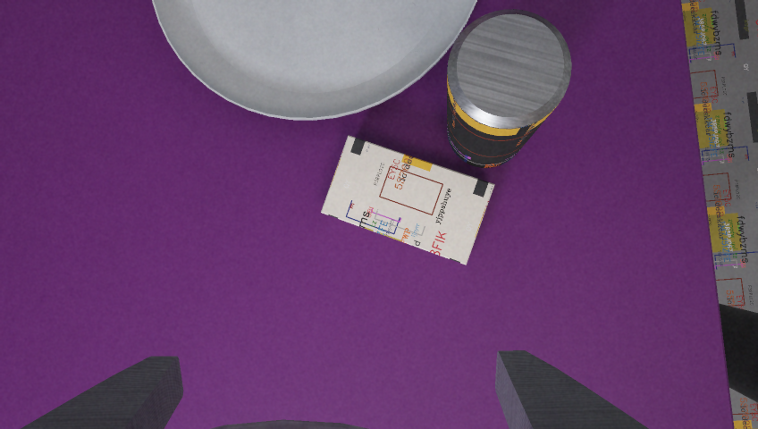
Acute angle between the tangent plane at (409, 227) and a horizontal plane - 0°
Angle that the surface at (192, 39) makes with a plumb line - 69°
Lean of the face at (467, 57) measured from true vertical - 90°
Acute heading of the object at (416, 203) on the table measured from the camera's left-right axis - 20°
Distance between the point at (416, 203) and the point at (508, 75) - 129 millimeters
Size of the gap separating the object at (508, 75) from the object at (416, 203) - 9 millimeters
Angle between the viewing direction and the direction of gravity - 8°
